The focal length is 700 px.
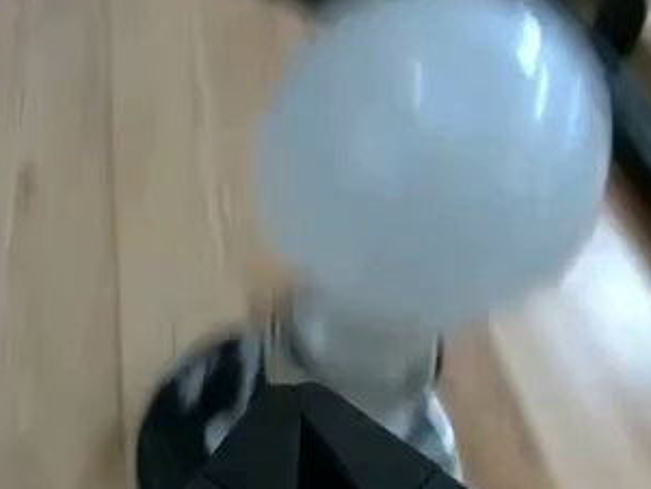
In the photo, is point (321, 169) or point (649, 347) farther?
point (649, 347)

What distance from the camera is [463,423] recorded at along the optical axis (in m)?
0.24

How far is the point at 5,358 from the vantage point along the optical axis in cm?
21.8

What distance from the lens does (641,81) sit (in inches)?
17.61

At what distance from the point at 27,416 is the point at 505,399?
0.534ft

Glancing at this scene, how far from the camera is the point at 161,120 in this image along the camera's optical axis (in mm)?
317

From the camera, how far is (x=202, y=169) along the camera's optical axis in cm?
30.1

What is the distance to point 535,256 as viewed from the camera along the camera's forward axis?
12.4 centimetres

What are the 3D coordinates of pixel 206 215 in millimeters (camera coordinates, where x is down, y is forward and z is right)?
(-12, 283, -49)

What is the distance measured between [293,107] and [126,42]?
10.18 inches

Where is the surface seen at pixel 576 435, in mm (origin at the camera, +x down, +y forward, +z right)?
(67, 252, 86)

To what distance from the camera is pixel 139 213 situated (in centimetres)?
27.6

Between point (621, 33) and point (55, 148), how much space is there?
1.114ft

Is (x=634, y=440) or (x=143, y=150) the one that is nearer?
(x=634, y=440)

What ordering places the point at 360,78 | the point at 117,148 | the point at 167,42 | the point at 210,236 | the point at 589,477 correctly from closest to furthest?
the point at 360,78
the point at 589,477
the point at 210,236
the point at 117,148
the point at 167,42

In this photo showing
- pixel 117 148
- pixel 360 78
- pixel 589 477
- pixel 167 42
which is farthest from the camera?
pixel 167 42

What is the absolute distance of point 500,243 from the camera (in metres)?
0.12

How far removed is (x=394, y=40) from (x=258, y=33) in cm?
27.7

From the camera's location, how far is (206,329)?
0.24 meters

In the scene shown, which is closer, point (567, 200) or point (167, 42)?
point (567, 200)

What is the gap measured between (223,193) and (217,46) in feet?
0.36

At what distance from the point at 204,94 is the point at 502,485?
0.709ft

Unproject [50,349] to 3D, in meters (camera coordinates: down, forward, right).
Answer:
(0.035, 0.224, -0.092)
